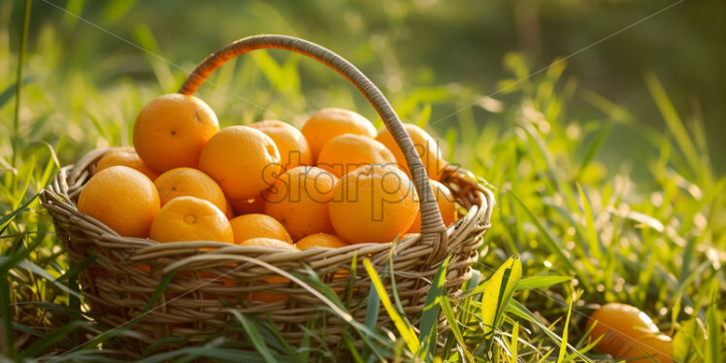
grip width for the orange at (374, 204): 7.7 cm.
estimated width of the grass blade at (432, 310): 1.2 cm.
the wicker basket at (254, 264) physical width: 32.8 cm.
